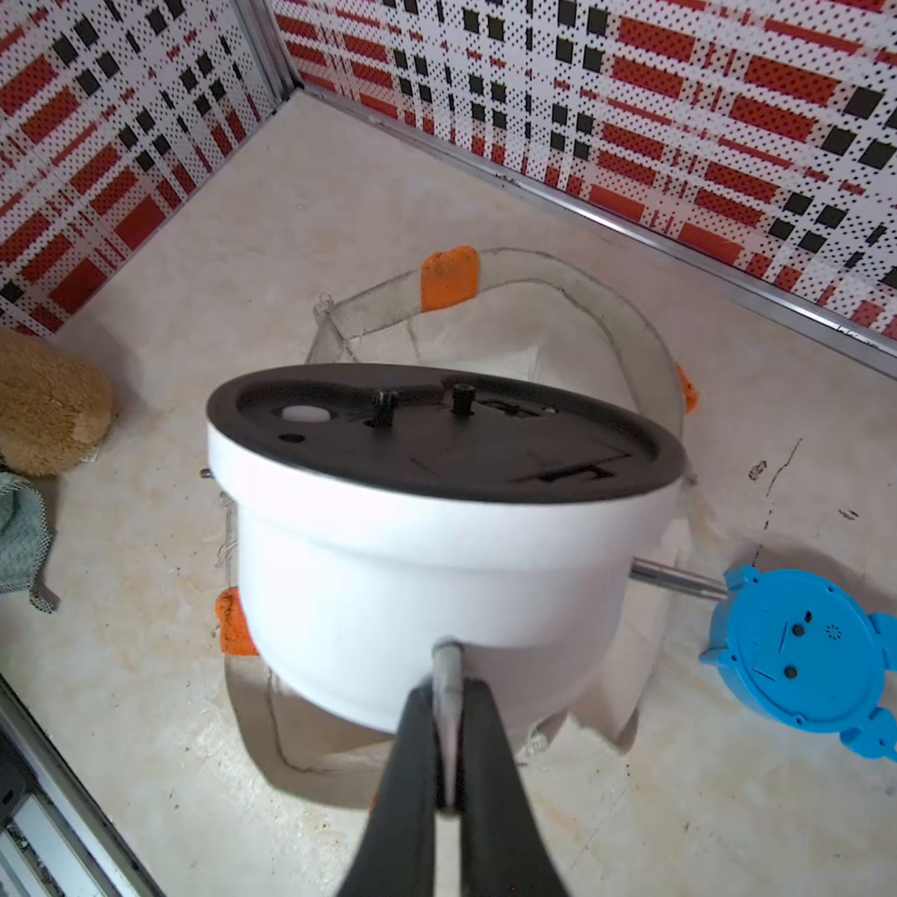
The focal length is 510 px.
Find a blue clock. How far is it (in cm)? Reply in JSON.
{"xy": [807, 657], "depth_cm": 38.3}
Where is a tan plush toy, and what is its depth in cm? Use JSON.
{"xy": [14, 377], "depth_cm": 48.6}
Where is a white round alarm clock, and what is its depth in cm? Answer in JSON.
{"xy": [434, 569], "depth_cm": 9.0}
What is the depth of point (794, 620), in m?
0.39
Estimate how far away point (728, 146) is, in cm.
48.7
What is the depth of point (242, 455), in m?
0.09
